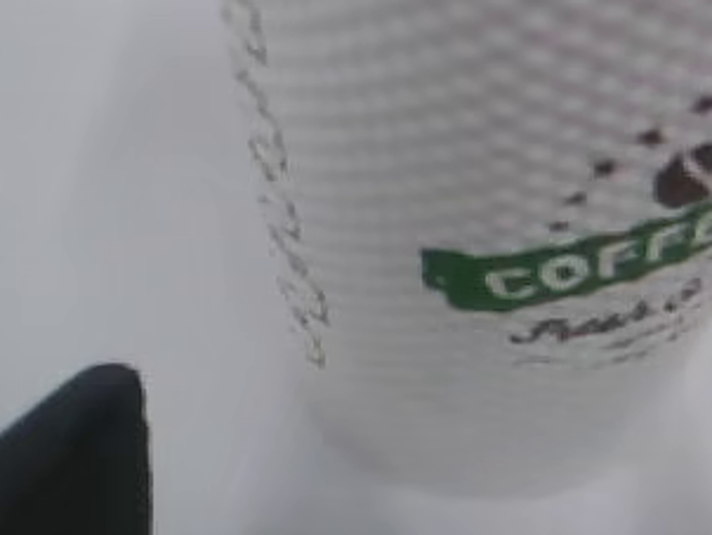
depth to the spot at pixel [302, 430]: 0.164 m
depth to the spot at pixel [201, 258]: 0.183 m
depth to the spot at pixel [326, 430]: 0.164 m
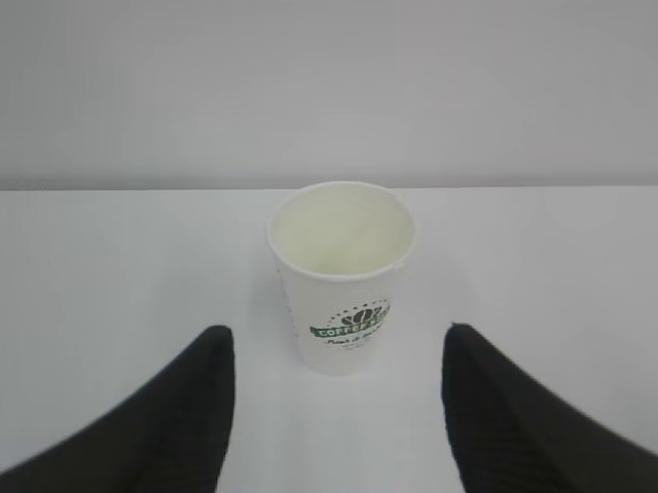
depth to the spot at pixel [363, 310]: 0.288 m
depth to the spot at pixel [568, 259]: 0.441 m
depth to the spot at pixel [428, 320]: 0.386 m
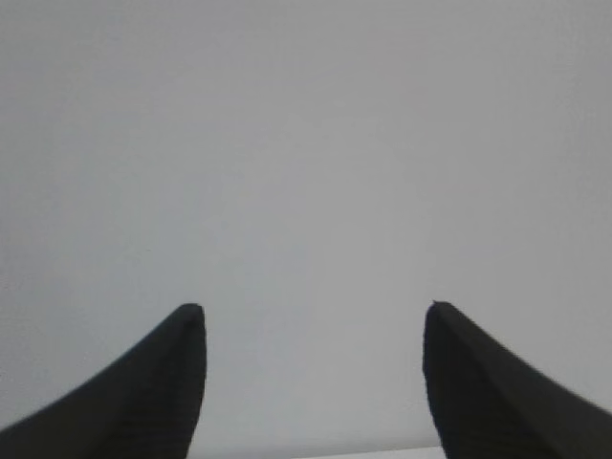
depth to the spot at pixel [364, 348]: 0.567 m
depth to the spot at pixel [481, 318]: 0.562 m
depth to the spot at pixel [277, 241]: 0.533 m
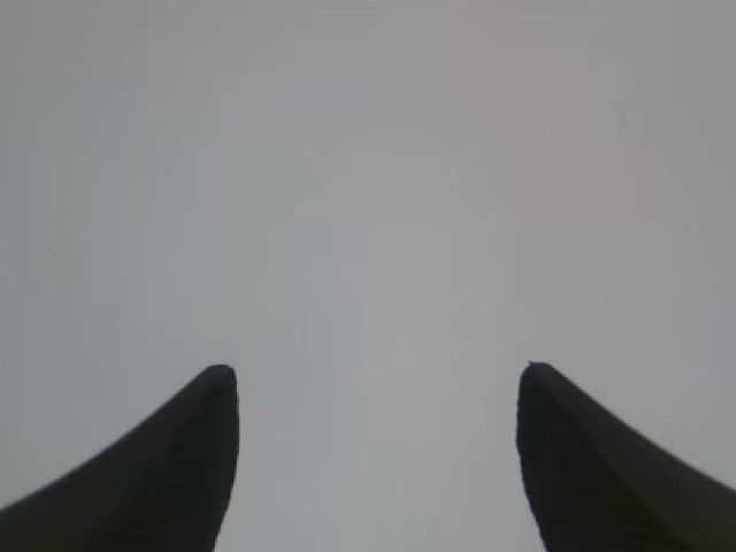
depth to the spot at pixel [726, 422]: 0.453 m
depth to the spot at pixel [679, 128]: 0.417 m
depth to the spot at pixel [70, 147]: 0.395 m
